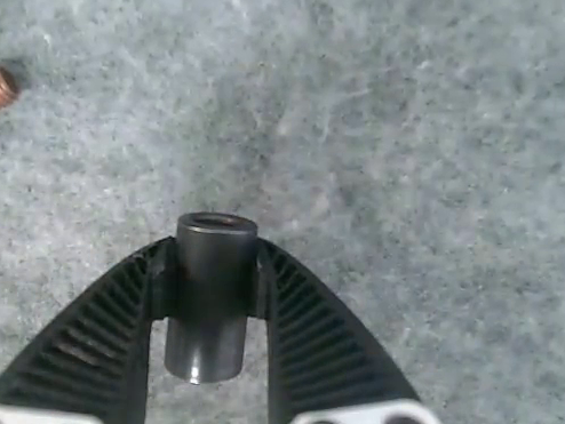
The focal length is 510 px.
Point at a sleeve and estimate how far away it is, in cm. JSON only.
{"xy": [211, 292], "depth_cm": 11.5}
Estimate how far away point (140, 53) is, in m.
0.134
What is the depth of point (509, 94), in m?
0.135
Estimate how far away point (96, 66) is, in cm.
13.4
